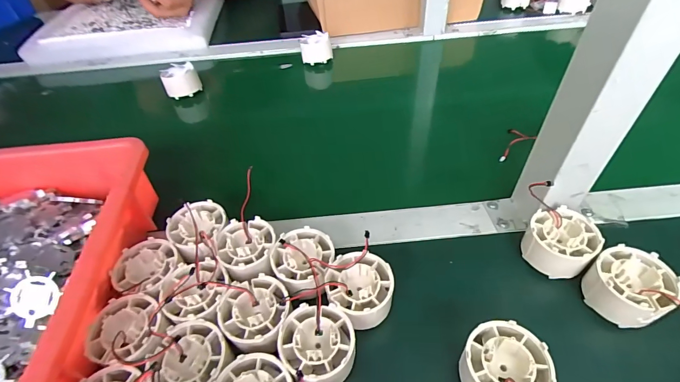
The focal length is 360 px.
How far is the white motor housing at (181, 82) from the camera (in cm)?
55.0
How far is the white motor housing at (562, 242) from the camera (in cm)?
30.1
